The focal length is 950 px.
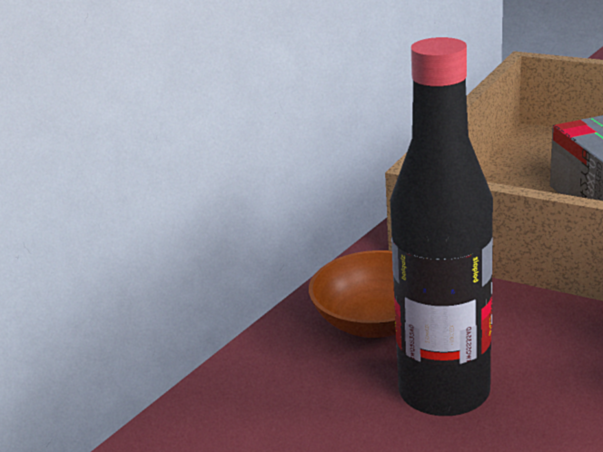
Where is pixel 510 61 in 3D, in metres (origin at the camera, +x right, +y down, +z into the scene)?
(0.207, -0.163, 0.930)

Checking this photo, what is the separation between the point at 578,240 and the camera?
0.675m

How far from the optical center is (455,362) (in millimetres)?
573

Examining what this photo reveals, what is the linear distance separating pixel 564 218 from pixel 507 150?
25.7 cm

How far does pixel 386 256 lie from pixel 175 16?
0.411 meters

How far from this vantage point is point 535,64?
93.7 cm

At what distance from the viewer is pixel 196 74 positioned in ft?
3.392

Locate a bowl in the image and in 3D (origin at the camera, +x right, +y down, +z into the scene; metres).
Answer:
[357, 293], at (0.042, 0.051, 0.713)

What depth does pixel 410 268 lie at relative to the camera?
21.66 inches

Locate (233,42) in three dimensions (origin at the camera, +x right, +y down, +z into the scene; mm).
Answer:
(-76, -207, 1070)

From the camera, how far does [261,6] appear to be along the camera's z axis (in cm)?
109.4

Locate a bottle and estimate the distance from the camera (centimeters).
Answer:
(441, 243), 53.3 centimeters

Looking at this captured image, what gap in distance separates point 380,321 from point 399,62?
0.795m

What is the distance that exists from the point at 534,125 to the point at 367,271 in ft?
1.113

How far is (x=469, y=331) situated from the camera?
1.853 feet

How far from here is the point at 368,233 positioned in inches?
31.68
